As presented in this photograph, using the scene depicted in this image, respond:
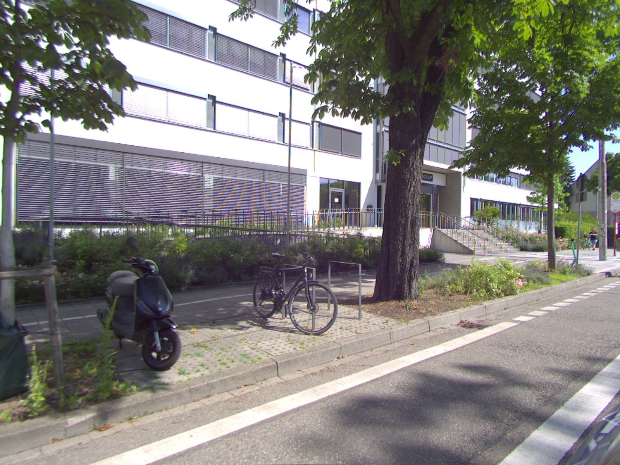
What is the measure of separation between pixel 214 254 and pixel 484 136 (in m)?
9.60

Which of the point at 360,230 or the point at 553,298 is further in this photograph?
the point at 360,230

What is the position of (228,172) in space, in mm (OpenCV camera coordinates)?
(-3854, -2741, 18068)

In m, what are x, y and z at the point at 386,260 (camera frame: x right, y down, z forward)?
(1.42, 0.50, 7.20)

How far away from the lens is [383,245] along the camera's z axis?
7.35m

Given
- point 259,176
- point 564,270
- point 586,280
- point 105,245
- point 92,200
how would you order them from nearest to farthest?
point 105,245, point 586,280, point 564,270, point 92,200, point 259,176

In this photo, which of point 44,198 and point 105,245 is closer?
point 105,245

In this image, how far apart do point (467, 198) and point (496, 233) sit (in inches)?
479

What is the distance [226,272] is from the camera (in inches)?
375

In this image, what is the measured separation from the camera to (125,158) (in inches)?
595

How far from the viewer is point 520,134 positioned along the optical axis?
40.5 ft

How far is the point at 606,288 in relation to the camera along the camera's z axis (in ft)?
34.6

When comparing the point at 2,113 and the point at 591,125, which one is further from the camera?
the point at 591,125

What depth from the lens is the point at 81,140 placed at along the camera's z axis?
14.1 metres

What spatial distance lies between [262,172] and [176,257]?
1096cm

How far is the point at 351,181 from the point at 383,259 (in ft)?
65.8

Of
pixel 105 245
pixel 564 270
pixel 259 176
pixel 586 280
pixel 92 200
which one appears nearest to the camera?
pixel 105 245

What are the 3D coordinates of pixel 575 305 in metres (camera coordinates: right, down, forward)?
(5.39, 1.44, 7.91)

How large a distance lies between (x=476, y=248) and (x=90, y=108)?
20605 millimetres

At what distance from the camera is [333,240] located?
1251cm

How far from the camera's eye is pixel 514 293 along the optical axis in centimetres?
871

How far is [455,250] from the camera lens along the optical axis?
2151 cm

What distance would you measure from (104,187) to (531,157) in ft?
49.2
